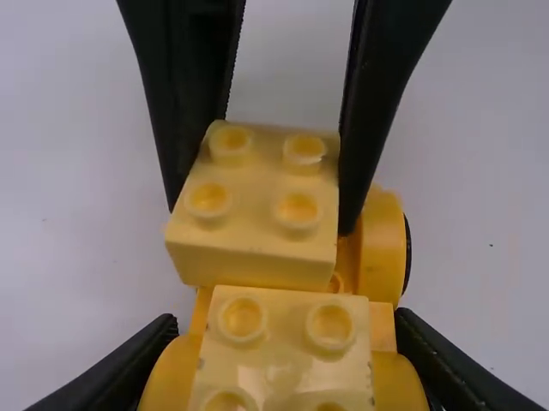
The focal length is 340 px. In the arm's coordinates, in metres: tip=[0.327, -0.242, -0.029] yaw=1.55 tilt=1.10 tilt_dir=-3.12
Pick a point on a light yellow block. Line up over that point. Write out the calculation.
Light yellow block: at (283, 347)
Going straight down, the gripper lands at: (283, 330)
Gap right in the picture ≈ 0.003 m
Gap up in the picture ≈ -0.013 m
Picture right, in the arm's axes = (cos(yaw), sin(yaw)) = (cos(1.55), sin(1.55)) = (0.021, 1.000)
Picture up, in the arm's axes = (-sin(yaw), cos(yaw)) = (-1.000, 0.021)
Move = gap right × picture right + gap up × picture up = 0.003 × (0.021, 1.000) + (-0.013) × (-1.000, 0.021) = (0.013, 0.003) m
New position = tip + move = (0.327, -0.242) + (0.013, 0.003) = (0.340, -0.239) m
Distance to move = √(0.013² + 0.003²) = 0.013 m
Lined up before the move (within 0.02 m)? 0.013 < 0.02, so yes
